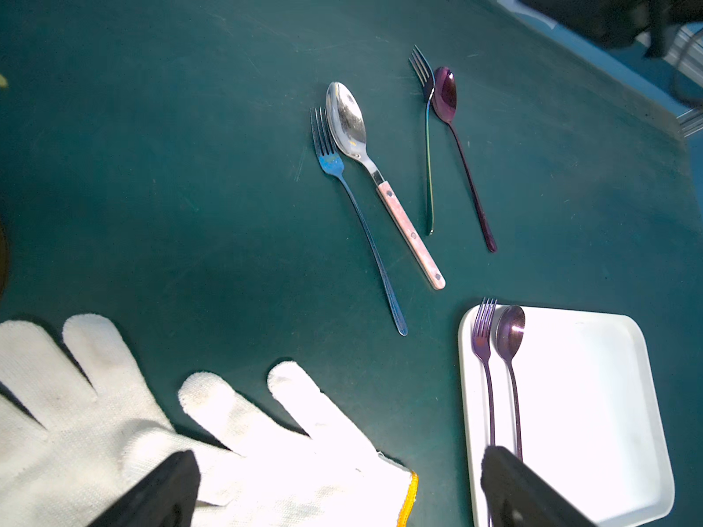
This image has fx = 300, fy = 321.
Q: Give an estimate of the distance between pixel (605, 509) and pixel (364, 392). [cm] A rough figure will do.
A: ~32 cm
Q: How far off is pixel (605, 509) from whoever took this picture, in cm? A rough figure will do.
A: ~32 cm
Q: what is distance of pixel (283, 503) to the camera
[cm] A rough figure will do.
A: ~20 cm
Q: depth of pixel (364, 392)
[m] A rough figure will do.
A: ~0.25 m
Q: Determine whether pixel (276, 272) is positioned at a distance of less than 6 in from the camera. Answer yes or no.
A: no
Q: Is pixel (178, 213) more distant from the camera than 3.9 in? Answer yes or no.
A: yes
